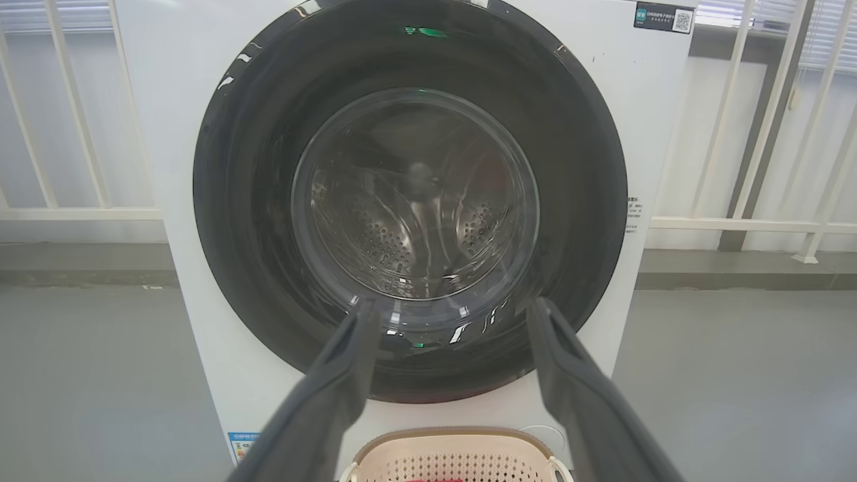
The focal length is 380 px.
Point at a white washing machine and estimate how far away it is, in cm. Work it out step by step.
Pixel: (406, 128)
Endpoints: (164, 219), (648, 219)
Span in the image = 648 - 164 = 484 px
Real span ~ 60.4 cm
Distance = focal length * real span / span in the image = 380 * 60.4 / 484 = 47.4 cm
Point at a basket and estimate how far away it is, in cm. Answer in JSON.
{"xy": [506, 467], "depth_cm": 61.5}
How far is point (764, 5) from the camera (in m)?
1.28
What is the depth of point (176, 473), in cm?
67.3
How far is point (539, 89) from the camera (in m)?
0.39
